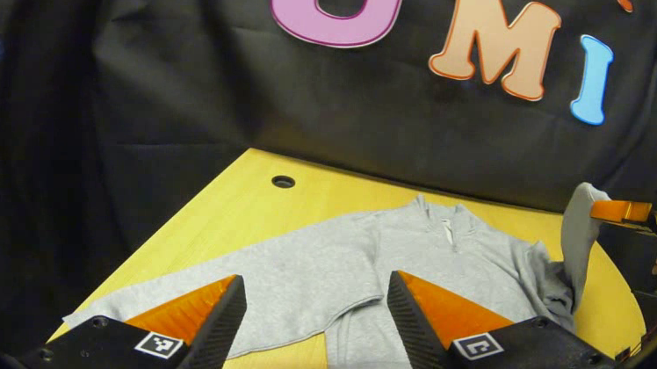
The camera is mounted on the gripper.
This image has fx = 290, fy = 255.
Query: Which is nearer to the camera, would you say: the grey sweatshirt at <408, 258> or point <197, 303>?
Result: point <197, 303>
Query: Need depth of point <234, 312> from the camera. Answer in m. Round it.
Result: 0.12 m
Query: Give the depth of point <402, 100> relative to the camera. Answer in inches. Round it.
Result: 23 in
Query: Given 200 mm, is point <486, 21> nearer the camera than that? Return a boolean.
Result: false
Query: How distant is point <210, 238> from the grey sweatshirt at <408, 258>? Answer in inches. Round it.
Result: 13 in
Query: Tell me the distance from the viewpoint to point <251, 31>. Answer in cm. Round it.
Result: 52 cm
